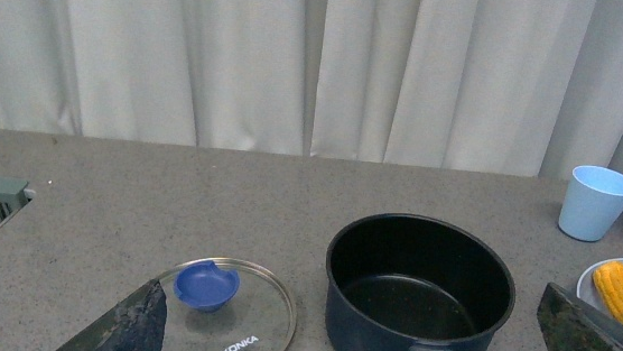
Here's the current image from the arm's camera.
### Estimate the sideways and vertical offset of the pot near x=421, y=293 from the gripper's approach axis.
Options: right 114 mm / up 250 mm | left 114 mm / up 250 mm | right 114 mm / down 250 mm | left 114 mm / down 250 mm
right 114 mm / down 250 mm

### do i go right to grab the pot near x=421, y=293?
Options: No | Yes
Yes

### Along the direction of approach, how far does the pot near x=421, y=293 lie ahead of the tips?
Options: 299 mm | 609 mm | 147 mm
299 mm

